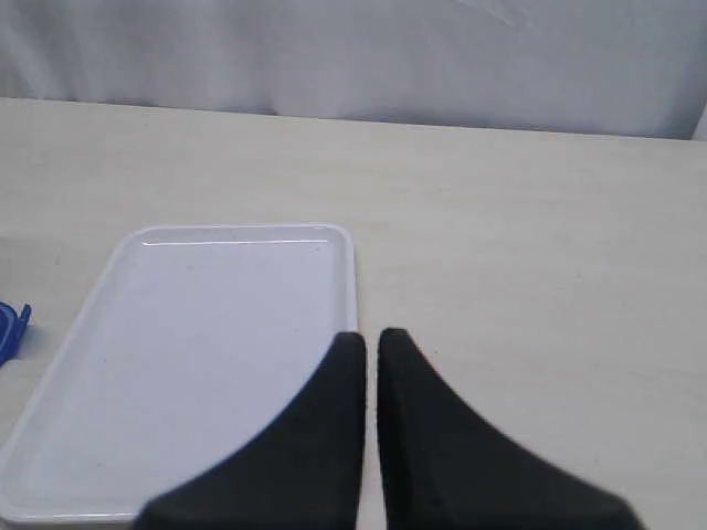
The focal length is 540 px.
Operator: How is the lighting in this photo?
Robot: Fairly even and slightly dim
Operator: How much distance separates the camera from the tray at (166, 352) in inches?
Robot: 14.9
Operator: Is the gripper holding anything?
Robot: No, nothing can be seen between its dark fingers.
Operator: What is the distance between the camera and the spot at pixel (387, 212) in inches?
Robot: 20.9
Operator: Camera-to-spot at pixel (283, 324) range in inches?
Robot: 15.8
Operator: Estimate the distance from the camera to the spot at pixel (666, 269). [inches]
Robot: 17.8
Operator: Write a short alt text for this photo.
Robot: A robot gripper over a pale wooden table with an empty white tray and part of a blue object at the left edge.
